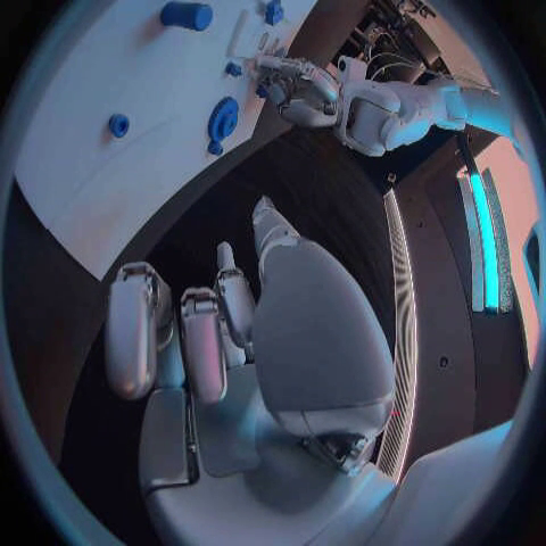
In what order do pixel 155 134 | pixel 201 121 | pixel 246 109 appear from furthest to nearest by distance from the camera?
pixel 246 109
pixel 201 121
pixel 155 134

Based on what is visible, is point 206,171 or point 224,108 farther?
point 206,171

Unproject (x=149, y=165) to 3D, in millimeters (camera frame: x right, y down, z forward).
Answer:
(-135, -97, 124)

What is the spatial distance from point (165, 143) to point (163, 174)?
0.122 feet

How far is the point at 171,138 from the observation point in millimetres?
129

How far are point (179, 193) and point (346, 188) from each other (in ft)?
5.307

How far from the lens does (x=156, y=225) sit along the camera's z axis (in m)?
0.212

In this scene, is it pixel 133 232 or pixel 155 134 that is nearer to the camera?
pixel 155 134

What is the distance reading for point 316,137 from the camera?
1.496 m

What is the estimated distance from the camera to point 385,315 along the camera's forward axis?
107.9 cm

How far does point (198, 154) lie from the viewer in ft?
0.649

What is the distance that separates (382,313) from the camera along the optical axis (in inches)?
42.20

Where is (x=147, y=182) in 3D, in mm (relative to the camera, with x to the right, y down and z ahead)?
(-146, -87, 136)

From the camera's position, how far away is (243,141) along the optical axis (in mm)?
312

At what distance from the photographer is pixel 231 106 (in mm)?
167

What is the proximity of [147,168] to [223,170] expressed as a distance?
0.226 metres

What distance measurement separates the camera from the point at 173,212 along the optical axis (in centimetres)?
24.0

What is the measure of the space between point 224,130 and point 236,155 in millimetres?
159

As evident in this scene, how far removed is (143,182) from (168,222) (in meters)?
0.121

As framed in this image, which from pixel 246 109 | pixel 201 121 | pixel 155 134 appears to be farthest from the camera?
pixel 246 109

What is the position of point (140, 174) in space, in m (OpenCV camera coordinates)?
(-0.141, -0.087, 0.119)

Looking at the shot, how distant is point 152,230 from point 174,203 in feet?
0.175

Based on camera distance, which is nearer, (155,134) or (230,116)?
(155,134)
